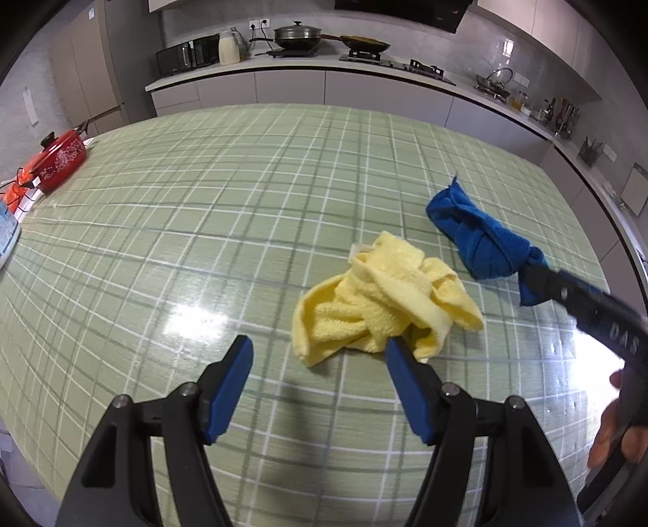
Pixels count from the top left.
I'd like the distance from the camera to the spot at pixel x=151, y=300. A rough figure will do. 164 mm
Quick one: depth of the spot at pixel x=302, y=359? A rough figure will do. 133 mm
whats closer to the camera the spot at pixel x=322, y=76 or the spot at pixel x=406, y=320 the spot at pixel x=406, y=320
What is the distance between the camera and the spot at pixel x=181, y=227? A rough figure will do. 205 mm
